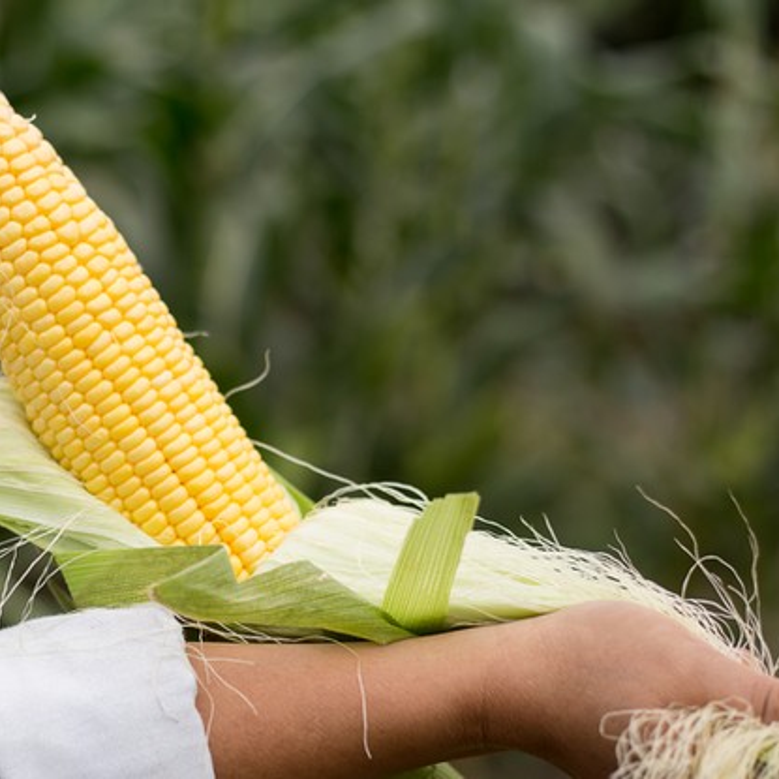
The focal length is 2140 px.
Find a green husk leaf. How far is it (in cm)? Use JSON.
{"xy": [222, 592], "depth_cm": 60.6}
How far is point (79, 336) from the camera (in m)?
0.657
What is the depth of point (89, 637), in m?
0.598
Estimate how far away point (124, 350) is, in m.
0.661
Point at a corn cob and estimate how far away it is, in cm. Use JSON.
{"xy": [83, 323], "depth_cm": 65.6}
